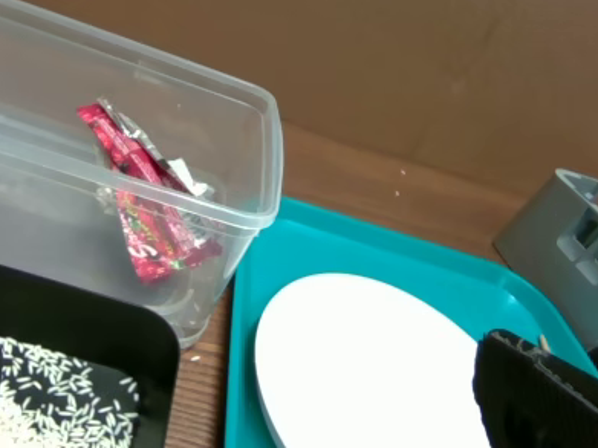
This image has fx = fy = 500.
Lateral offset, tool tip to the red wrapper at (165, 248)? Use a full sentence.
To line the gripper up with the red wrapper at (165, 248), it needs to move 0.037 metres to the left.

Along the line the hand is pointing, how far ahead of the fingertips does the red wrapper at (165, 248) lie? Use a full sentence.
The approach-axis offset between the TCP and the red wrapper at (165, 248) is 0.140 metres.

